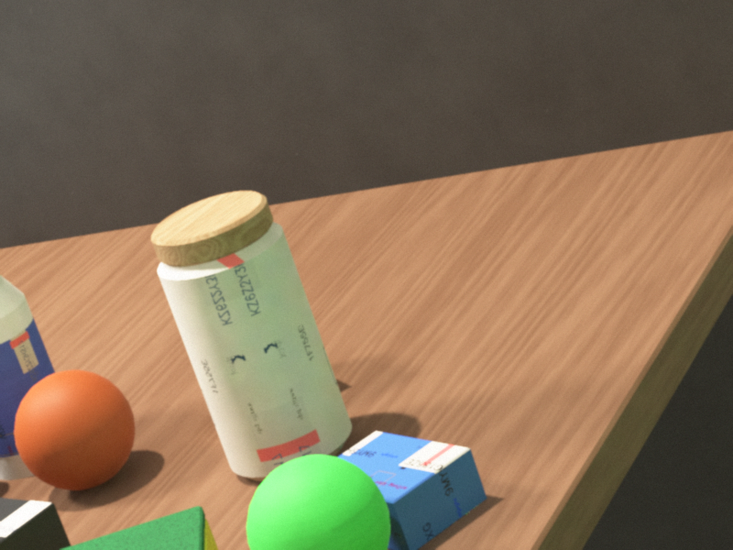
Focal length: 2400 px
**Question:** distance from camera to the jar at (250, 333) in meters? Roughly is fine. Answer in a sentence.
**Answer:** By my estimate, the jar at (250, 333) is 1.2 metres from the camera.

**Question:** Is the ball at (74, 430) set back farther from the camera than the spot at (325, 542)?
**Answer:** yes

**Question:** Taking the spot at (262, 466) as the closer one, how much farther is the spot at (424, 159) in meters? Roughly is fine. Answer in a sentence.
**Answer:** The range offset of the spot at (424, 159) beyond the spot at (262, 466) is 0.4 metres.

**Question:** Please determine how far apart the jar at (250, 333) and the spot at (565, 133) are. (Unit: meters) Roughly is fine. Answer in a sentence.
**Answer:** From the jar at (250, 333) to the spot at (565, 133) it is 0.4 metres.

**Question:** is the spot at (213, 498) more distant from the lens than the spot at (322, 504)
**Answer:** yes

**Question:** What's the depth of the box at (419, 484) in this frame in meters? Roughly is fine. Answer in a sentence.
**Answer:** Measured from the camera, the box at (419, 484) is 1.1 metres away.

**Question:** How much more remote from the camera is the spot at (565, 133) than the spot at (228, 384) in meters? Roughly is fine. Answer in a sentence.
**Answer:** The front-to-back separation from the spot at (228, 384) back to the spot at (565, 133) is 0.4 metres.

